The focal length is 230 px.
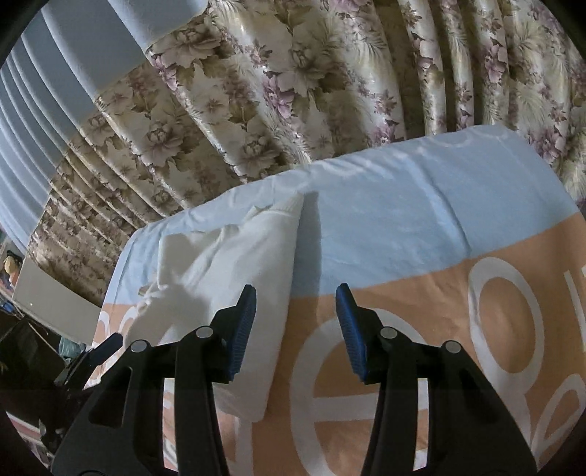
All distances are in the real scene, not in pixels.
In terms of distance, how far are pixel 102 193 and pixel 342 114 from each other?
874mm

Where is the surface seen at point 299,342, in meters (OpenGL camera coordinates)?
(0.007, -0.116, -0.222)

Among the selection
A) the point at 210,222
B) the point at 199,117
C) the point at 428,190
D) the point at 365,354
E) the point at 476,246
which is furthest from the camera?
the point at 199,117

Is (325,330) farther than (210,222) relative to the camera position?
No

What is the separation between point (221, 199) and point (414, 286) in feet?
1.279

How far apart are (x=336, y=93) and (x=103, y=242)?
1347 millimetres

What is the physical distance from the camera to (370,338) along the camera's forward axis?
0.074m

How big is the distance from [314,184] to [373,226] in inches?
5.20

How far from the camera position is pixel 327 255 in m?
0.271

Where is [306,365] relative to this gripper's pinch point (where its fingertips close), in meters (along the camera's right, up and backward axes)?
(0.013, -0.098, -0.073)

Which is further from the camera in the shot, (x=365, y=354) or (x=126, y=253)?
(x=126, y=253)

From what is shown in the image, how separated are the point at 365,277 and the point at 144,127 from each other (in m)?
0.647

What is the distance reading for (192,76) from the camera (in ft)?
1.330

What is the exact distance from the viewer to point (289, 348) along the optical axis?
22.2 cm

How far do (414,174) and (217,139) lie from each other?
486mm

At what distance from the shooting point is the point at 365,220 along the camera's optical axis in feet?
0.917

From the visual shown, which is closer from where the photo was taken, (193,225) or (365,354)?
(365,354)

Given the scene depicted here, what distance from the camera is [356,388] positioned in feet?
0.557

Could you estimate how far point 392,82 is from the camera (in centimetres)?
36.3

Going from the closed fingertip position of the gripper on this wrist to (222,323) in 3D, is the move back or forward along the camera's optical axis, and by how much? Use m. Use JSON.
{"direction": "back", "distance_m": 0.045}

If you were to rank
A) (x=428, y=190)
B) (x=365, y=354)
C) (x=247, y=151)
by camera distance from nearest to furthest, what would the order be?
(x=365, y=354) < (x=428, y=190) < (x=247, y=151)

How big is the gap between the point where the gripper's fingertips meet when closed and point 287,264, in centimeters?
14.0

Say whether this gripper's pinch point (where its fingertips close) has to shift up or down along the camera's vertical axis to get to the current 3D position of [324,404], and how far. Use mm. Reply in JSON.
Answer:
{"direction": "down", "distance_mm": 127}

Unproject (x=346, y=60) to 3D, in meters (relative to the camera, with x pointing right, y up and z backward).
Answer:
(0.118, 0.382, -0.379)

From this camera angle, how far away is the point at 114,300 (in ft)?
1.372

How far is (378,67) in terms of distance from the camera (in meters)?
0.338

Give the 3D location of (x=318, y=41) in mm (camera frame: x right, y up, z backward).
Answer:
(58, 438, -374)
